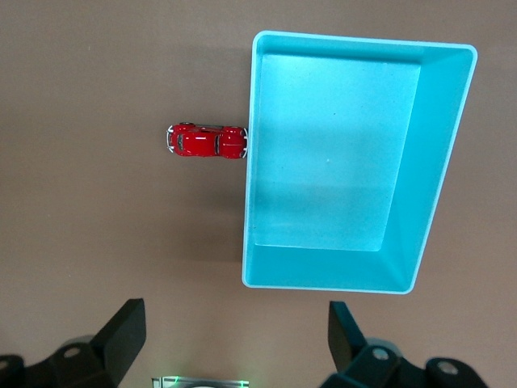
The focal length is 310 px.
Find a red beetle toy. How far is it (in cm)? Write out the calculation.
Location: (206, 141)
Edges: (205, 156), (207, 126)
Span in pixels = sqrt((207 - 205)**2 + (156 - 126)**2) = 30 px
Actual span ~ 4.3 cm
Distance = focal length * actual span / span in pixels = 310 * 4.3 / 30 = 44.4 cm
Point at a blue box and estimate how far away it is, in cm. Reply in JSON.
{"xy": [440, 154], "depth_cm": 38.0}
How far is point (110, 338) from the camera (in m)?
0.116
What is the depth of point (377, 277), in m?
0.461
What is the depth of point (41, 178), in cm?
48.1
